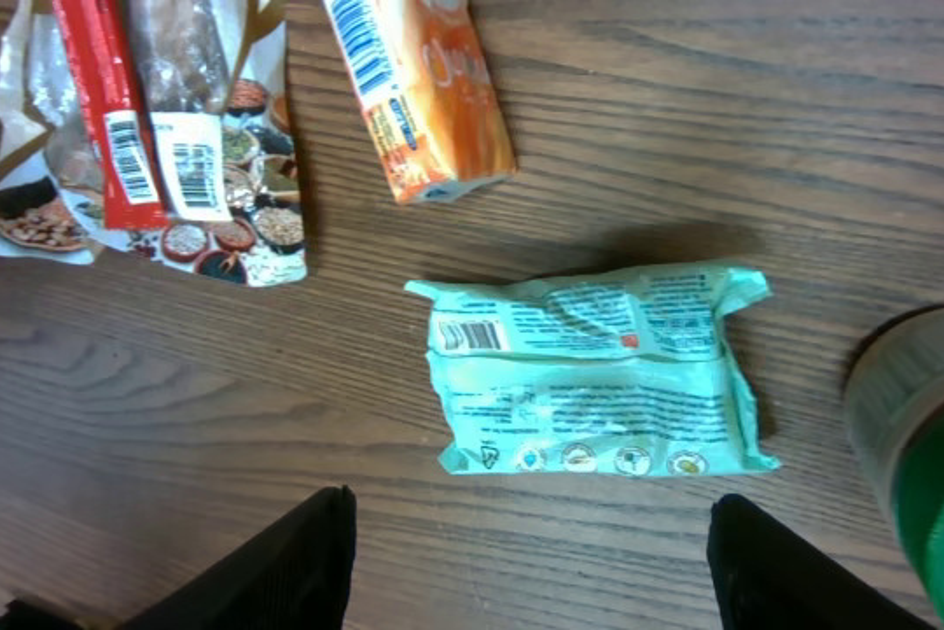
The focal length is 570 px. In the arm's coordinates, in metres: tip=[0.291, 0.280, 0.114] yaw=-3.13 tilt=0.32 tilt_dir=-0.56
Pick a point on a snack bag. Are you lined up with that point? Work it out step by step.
Snack bag: at (590, 384)
Spot straight below the gripper: (617, 345)
Gap right in the picture ~ -0.009 m
Gap up in the picture ~ -0.016 m
Picture right, in the arm's axes = (cos(yaw), sin(yaw)) = (cos(-3.13), sin(-3.13)) = (-1.000, -0.012)
Picture up, in the arm's axes = (-sin(yaw), cos(yaw)) = (0.012, -1.000)
Move = gap right * picture right + gap up * picture up = -0.009 * (-1.000, -0.012) + (-0.016) * (0.012, -1.000) = (0.009, 0.016) m
Target = tip + move = (0.291, 0.280) + (0.009, 0.016) = (0.300, 0.296) m
Distance to move = sqrt(0.009**2 + 0.016**2) = 0.018 m
Lined up (within 0.02 m)? 0.018 < 0.02, so yes
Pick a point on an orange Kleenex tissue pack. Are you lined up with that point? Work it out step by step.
Orange Kleenex tissue pack: at (408, 37)
Spot straight below the gripper: (617, 345)
Gap right in the picture ~ -0.058 m
Gap up in the picture ~ 0.091 m
Picture right, in the arm's axes = (cos(yaw), sin(yaw)) = (cos(-3.13), sin(-3.13)) = (-1.000, -0.012)
Picture up, in the arm's axes = (-sin(yaw), cos(yaw)) = (0.012, -1.000)
Move = gap right * picture right + gap up * picture up = -0.058 * (-1.000, -0.012) + 0.091 * (0.012, -1.000) = (0.059, -0.090) m
Target = tip + move = (0.291, 0.280) + (0.059, -0.090) = (0.350, 0.190) m
Distance to move = sqrt(0.059**2 + (-0.090)**2) = 0.108 m
Lined up (within 0.02 m)? 0.108 >= 0.02, so no
